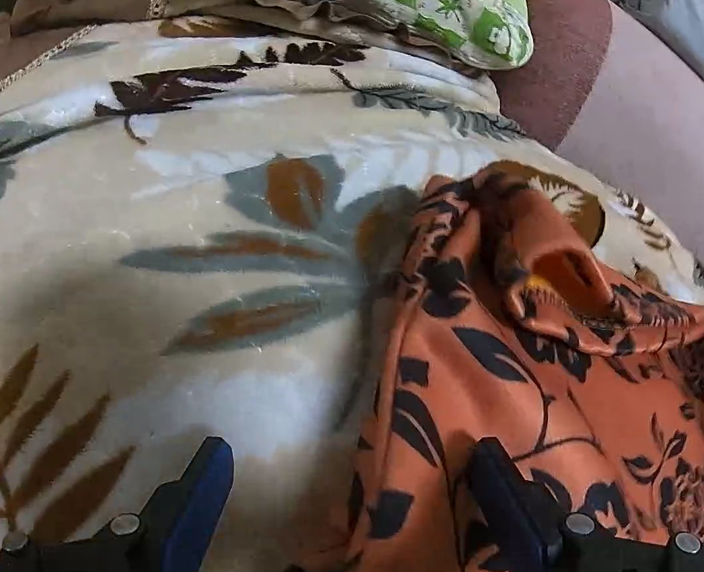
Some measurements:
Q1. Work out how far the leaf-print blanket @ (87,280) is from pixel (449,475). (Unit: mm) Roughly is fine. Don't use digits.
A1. One hundred forty-eight millimetres

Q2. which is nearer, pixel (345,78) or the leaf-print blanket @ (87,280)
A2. The leaf-print blanket @ (87,280)

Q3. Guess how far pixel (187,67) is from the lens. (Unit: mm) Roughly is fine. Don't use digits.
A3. Two hundred sixteen millimetres

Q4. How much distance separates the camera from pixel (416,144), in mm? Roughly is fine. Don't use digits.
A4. Two hundred fifty-five millimetres

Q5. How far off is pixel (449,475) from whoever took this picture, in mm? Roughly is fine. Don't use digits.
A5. One hundred two millimetres

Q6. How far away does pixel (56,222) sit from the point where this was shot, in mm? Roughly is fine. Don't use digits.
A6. One hundred forty-seven millimetres

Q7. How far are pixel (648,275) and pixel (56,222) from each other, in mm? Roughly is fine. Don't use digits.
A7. Four hundred twelve millimetres

